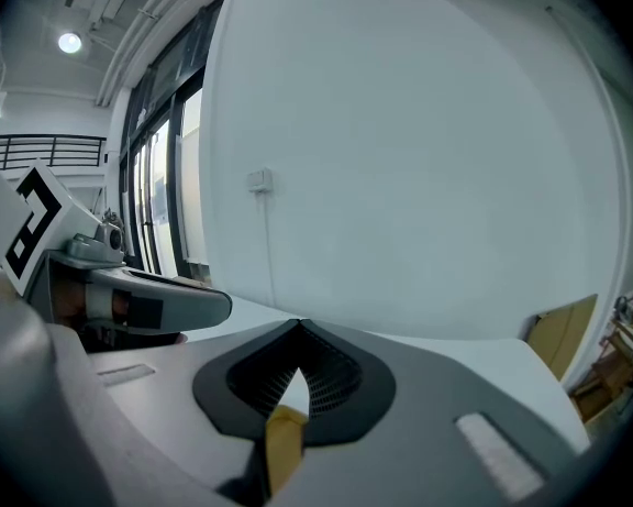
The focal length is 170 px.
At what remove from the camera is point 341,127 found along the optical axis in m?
0.42

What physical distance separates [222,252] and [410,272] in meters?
0.74

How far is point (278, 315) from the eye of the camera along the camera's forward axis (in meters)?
0.56

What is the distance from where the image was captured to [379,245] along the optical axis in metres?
0.47

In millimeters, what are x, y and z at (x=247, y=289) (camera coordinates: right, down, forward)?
(-296, 161, 683)

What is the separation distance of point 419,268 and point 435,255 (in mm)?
60

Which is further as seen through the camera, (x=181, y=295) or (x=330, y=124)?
(x=330, y=124)

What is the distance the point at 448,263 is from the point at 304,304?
1.592 feet

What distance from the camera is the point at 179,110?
3.218 ft

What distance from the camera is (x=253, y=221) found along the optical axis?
0.60 metres

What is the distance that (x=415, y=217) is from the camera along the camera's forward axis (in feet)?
1.38

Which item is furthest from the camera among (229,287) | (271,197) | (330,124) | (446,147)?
(229,287)

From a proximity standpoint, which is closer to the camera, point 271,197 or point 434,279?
point 434,279

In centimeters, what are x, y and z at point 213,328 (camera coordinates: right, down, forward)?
(-33.7, 25.6, 47.6)

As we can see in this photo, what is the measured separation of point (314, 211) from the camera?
513mm

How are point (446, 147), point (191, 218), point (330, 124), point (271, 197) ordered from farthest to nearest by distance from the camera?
point (191, 218) → point (271, 197) → point (330, 124) → point (446, 147)

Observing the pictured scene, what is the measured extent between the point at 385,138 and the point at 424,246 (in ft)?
1.07

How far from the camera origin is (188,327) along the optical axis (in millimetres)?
90

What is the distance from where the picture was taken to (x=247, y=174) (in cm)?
54.4

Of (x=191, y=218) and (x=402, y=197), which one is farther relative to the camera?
(x=191, y=218)

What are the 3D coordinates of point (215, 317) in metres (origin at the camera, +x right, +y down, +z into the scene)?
(-0.071, 0.047, 0.105)

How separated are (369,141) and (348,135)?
64mm

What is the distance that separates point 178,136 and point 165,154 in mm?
287
